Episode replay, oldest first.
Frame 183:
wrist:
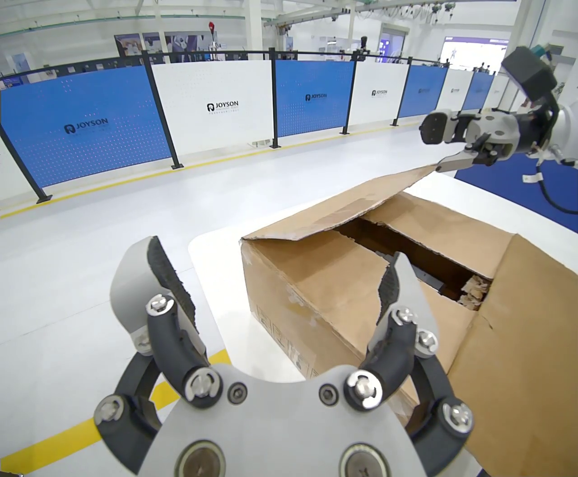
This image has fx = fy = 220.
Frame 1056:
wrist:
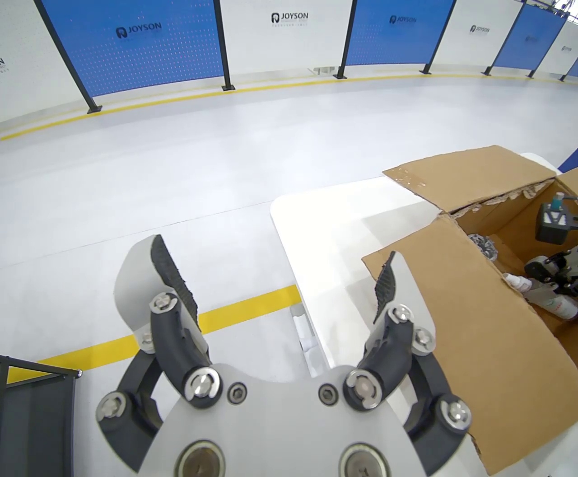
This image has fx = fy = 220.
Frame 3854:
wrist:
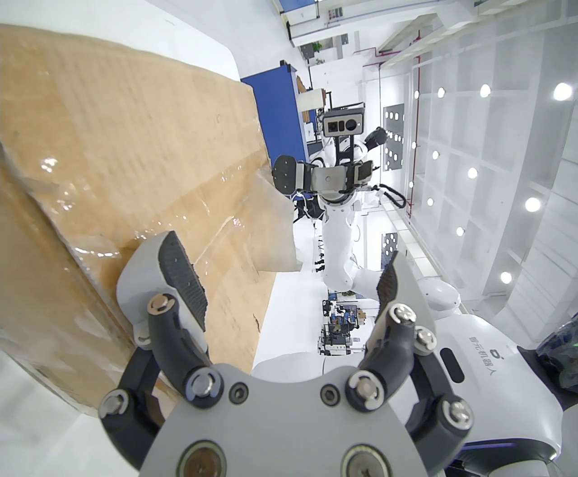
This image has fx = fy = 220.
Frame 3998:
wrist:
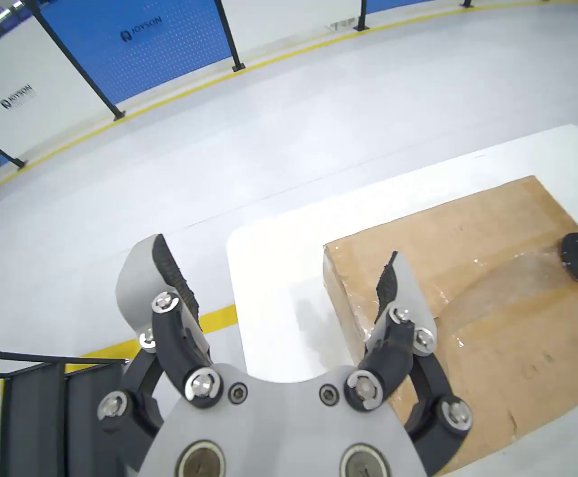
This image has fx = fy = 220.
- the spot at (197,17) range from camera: 1855 millimeters
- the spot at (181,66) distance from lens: 2141 millimeters
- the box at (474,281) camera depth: 223 millimeters
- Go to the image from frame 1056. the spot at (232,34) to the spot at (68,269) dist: 2485 millimeters
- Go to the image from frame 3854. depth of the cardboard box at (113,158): 89 millimeters
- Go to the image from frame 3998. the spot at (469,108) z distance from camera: 1470 millimeters
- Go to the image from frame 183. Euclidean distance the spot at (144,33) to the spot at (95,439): 6370 millimeters
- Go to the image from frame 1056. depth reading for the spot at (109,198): 1380 millimeters
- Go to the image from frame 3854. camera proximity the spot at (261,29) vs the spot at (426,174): The spot at (261,29)
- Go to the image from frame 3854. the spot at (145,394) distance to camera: 71 millimeters
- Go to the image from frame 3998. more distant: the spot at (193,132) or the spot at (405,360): The spot at (193,132)
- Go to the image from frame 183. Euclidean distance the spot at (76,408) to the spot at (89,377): 123 millimeters
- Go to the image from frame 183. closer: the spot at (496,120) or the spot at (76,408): The spot at (496,120)
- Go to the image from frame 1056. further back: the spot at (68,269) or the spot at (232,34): The spot at (232,34)
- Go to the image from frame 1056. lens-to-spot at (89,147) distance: 1706 millimeters
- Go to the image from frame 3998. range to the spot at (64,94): 1969 millimeters
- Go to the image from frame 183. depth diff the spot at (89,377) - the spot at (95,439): 167 millimeters
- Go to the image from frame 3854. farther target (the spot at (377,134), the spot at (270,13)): The spot at (270,13)
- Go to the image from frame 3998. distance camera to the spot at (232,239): 489 millimeters
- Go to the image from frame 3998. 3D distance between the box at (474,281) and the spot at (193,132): 2212 millimeters
